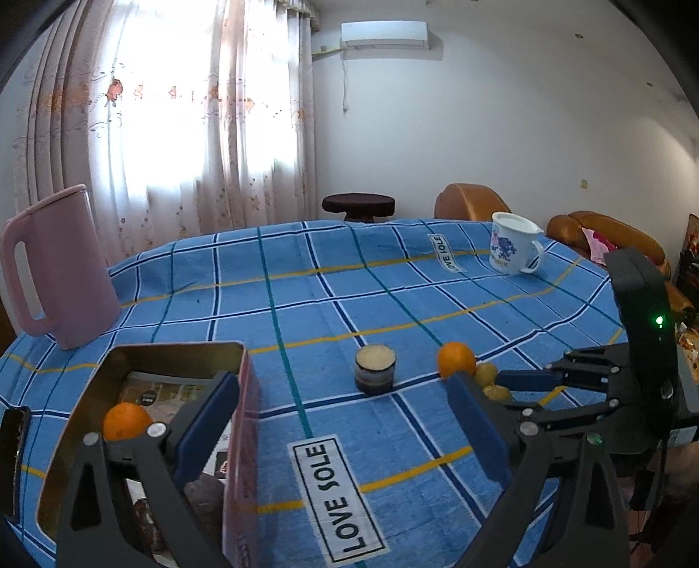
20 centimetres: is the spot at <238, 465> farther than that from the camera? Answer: No.
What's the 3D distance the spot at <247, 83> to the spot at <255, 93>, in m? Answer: 0.116
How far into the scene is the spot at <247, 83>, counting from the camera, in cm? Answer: 119.9
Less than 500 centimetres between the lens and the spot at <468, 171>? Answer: Yes.
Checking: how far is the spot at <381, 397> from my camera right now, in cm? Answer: 21.0
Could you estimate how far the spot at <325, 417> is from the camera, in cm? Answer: 19.2
